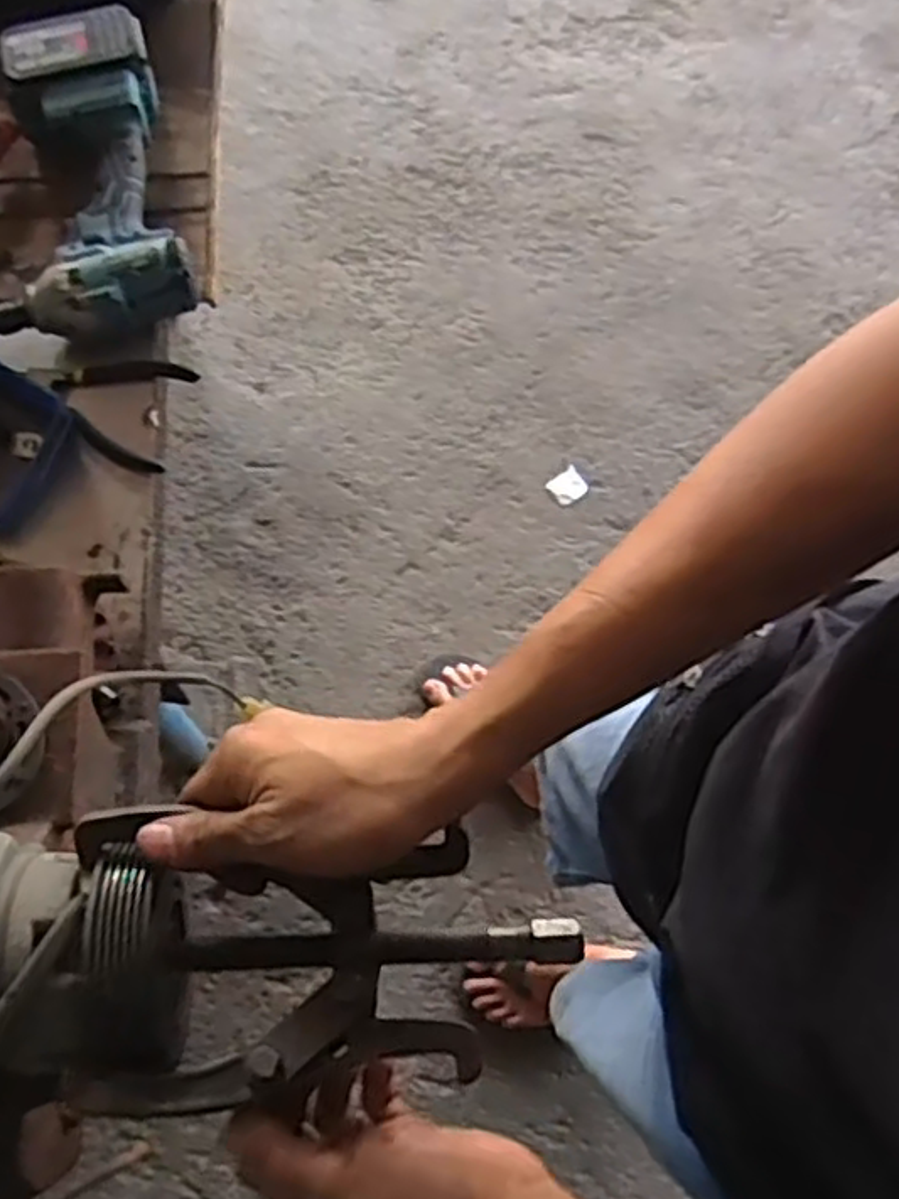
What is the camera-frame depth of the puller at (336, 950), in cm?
43.3
